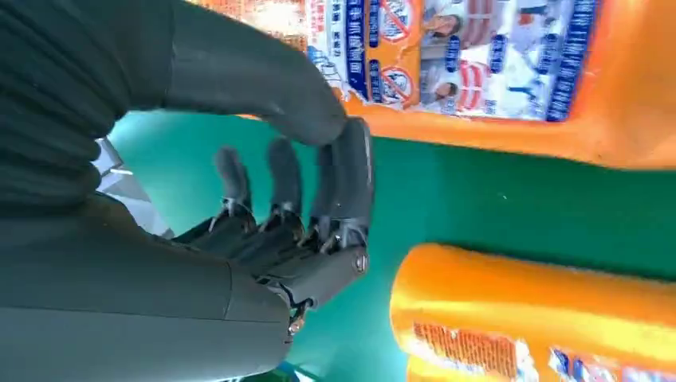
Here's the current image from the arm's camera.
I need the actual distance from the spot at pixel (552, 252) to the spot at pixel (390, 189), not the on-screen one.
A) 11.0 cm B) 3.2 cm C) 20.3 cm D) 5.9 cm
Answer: A) 11.0 cm
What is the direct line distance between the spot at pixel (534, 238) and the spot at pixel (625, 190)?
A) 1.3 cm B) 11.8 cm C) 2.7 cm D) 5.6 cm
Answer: D) 5.6 cm
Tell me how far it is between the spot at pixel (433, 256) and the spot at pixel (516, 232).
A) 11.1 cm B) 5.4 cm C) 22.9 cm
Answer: B) 5.4 cm
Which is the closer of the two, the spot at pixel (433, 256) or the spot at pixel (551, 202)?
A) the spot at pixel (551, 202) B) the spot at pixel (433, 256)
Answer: A) the spot at pixel (551, 202)
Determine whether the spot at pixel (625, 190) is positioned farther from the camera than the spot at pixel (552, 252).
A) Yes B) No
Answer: B) No
